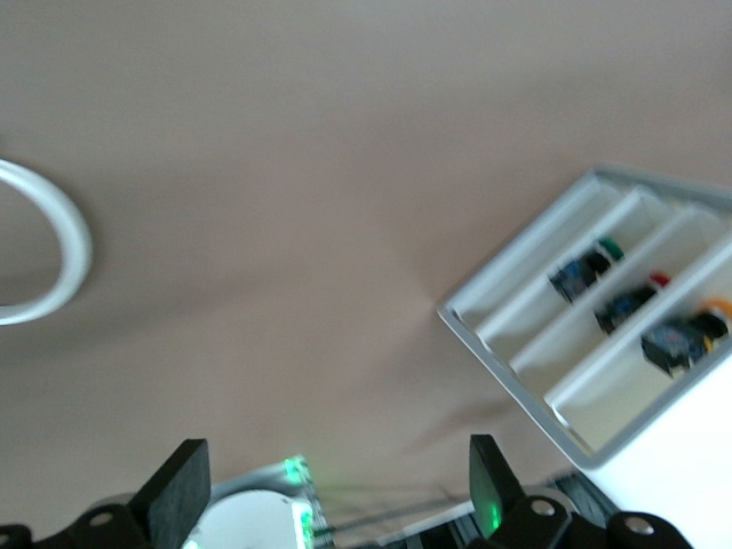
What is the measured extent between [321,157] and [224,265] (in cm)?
16.0

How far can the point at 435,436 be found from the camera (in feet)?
2.31

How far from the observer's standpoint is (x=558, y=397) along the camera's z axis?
402 mm

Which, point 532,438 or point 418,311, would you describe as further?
point 532,438

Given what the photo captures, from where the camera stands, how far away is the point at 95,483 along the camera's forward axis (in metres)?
0.56

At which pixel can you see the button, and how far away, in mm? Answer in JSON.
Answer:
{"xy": [689, 336], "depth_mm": 379}

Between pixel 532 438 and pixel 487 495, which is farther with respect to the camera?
pixel 532 438

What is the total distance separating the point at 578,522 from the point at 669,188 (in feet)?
1.56

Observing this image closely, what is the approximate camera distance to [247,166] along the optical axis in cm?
45.1

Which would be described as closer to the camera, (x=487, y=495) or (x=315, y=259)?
(x=487, y=495)

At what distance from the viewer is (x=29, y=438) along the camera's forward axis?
511mm

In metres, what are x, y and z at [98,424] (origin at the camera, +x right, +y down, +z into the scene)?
(-0.326, 0.175, 0.529)

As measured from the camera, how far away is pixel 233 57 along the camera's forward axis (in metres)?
0.41

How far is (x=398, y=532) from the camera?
2.522 feet

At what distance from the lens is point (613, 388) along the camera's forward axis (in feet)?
1.33

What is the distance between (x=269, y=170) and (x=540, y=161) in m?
0.33

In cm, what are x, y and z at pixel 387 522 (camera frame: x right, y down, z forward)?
(3.0, 42.0, 76.2)

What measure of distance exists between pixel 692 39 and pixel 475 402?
0.55 meters
